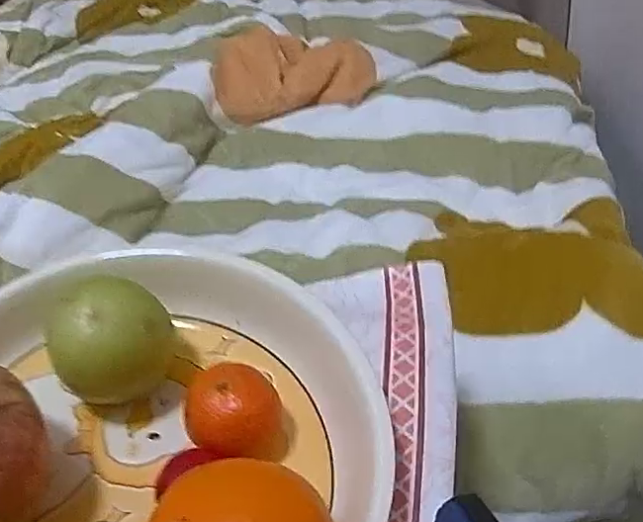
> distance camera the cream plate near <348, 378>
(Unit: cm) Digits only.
22.1
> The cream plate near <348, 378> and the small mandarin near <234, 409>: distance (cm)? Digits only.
4.4
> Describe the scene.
A round cream plate with a yellow cartoon design holds several pieces of fruit, including a green one and some orange ones. It sits on a white cloth with a pink patterned border, on top of a quilt with green and white stripes and mustard flower shapes. A crumpled peach-coloured cloth lies farther back.
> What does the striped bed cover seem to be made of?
Soft fabric
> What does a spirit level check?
Whether a surface is level or plumb
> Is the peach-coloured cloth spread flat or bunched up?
Bunched up
